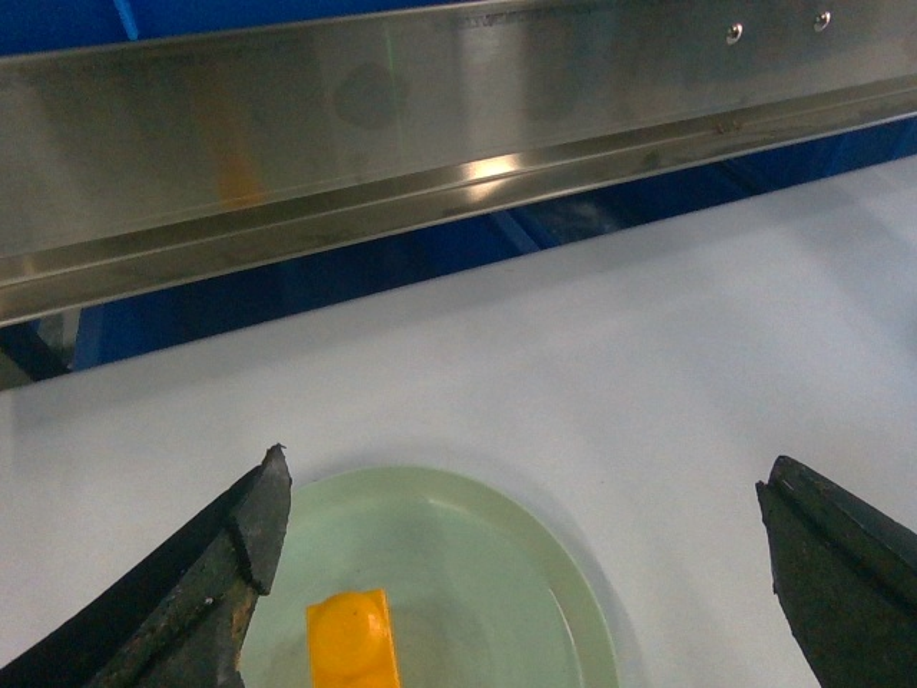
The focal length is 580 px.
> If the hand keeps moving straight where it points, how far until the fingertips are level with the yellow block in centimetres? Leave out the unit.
4.2
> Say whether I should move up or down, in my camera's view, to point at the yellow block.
down
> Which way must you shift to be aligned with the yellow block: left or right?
left
